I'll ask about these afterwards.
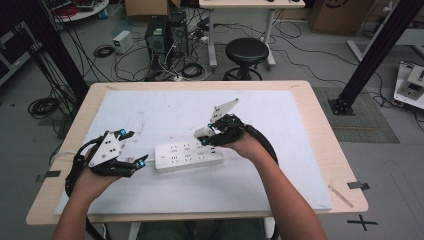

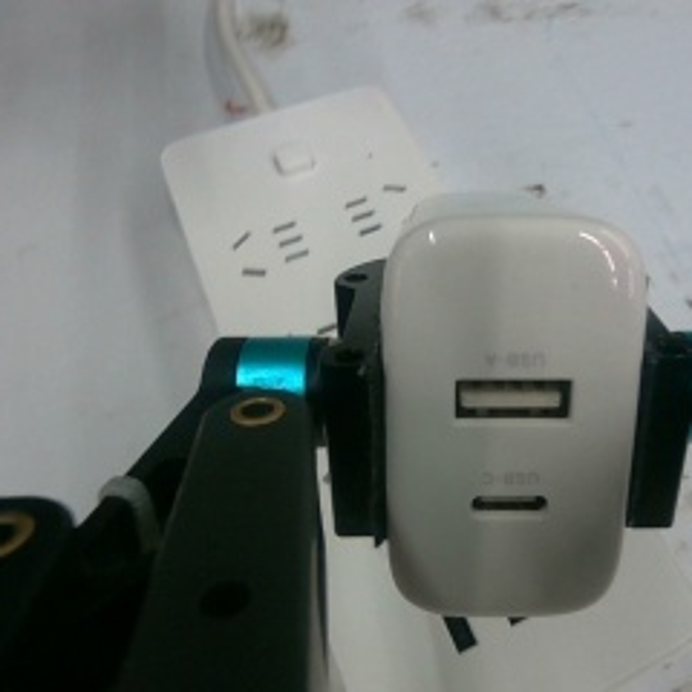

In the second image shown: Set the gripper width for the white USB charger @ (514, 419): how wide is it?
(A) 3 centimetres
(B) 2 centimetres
A

